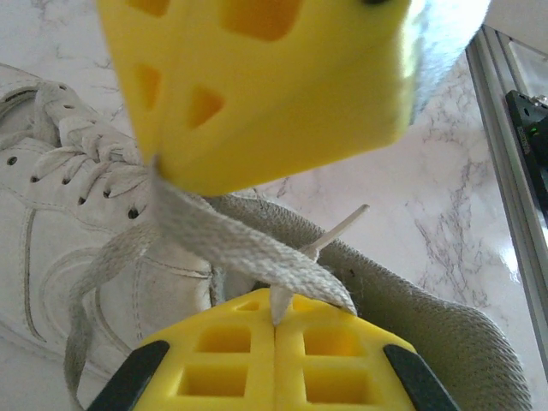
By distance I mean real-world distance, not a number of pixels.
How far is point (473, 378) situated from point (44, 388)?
16.4cm

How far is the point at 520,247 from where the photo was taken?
0.950ft

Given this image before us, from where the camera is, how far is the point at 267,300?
0.08 meters

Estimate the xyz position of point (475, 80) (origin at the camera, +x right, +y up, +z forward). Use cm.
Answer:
(27.6, 16.9, 45.1)

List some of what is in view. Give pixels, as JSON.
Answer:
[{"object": "flat white lace", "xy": [231, 240]}]

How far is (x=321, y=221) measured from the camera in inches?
9.36

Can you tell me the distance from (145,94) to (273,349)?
5.0 cm

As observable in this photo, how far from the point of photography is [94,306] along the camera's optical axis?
105 mm

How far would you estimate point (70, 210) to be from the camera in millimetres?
114

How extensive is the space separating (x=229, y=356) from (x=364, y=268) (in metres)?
0.07

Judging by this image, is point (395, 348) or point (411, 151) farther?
point (411, 151)

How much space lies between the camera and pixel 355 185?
0.27 meters

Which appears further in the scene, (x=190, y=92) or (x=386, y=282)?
(x=386, y=282)

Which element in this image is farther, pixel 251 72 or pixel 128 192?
pixel 128 192

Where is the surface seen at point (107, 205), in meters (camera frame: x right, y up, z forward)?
(-0.052, 0.000, 0.104)

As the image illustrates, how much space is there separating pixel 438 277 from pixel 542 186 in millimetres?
204

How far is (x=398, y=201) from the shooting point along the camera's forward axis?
273mm

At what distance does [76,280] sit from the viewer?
0.11 meters
